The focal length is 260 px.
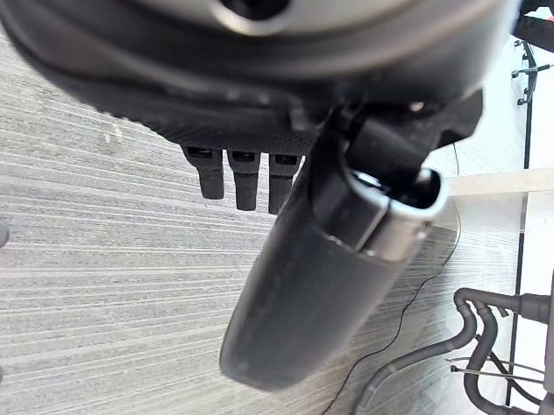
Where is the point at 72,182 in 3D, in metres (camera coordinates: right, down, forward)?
(-0.402, -0.048, 0.545)

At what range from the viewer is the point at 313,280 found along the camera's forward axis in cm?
5.8

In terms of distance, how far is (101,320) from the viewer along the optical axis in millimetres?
556

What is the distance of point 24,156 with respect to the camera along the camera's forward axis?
0.508 metres

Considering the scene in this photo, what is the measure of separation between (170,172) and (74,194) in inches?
7.40

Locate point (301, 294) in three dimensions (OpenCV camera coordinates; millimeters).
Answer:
(6, 20, 60)

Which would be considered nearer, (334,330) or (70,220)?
(334,330)

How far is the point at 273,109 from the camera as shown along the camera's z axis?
5.5cm

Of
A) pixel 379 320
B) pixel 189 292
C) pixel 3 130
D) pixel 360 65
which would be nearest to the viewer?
pixel 360 65

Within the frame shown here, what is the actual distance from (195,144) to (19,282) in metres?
0.617

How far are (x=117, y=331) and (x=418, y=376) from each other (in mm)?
1354

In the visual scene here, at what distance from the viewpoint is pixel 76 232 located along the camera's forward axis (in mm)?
542

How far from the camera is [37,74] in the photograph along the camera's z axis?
52.8 centimetres

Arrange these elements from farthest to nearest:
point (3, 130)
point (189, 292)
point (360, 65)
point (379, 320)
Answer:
point (379, 320) → point (189, 292) → point (3, 130) → point (360, 65)

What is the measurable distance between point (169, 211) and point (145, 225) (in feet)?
0.195

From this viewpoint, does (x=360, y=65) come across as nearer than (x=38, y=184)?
Yes

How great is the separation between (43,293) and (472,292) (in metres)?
1.229

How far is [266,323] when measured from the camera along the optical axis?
0.216 ft

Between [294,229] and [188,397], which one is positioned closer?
[294,229]

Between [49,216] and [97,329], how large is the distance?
24.3cm

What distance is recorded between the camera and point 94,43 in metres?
0.045

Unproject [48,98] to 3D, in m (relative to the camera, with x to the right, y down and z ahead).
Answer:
(-0.437, -0.209, 0.536)

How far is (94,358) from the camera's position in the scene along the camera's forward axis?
0.548 meters
